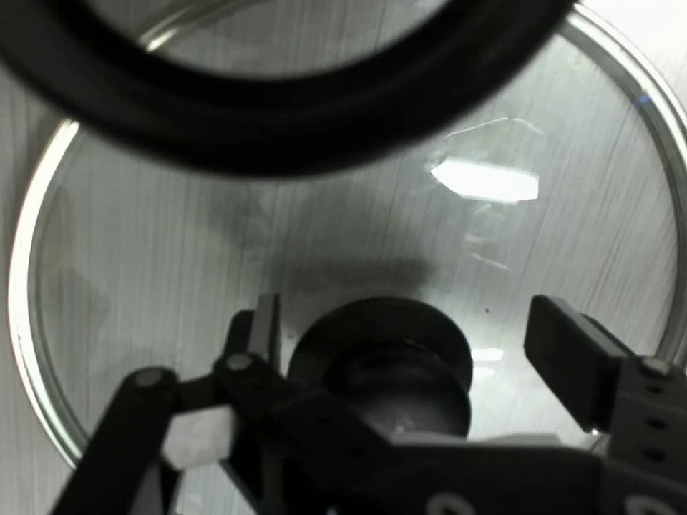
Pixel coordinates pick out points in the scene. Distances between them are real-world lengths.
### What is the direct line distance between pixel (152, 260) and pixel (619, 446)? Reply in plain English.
Looks like 151 millimetres.

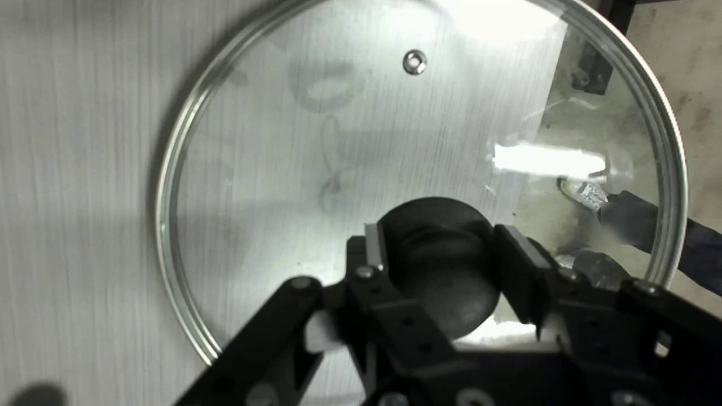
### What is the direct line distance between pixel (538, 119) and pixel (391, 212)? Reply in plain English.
Looks like 128 millimetres.

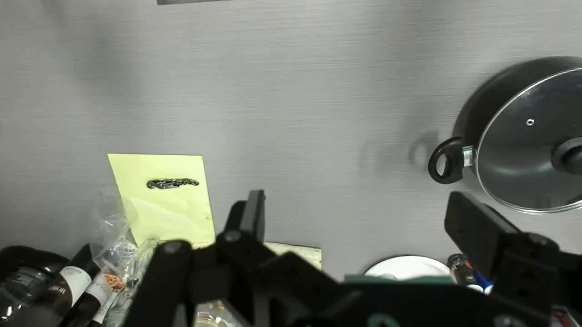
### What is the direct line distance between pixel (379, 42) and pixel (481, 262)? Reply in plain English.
Looks like 509 millimetres.

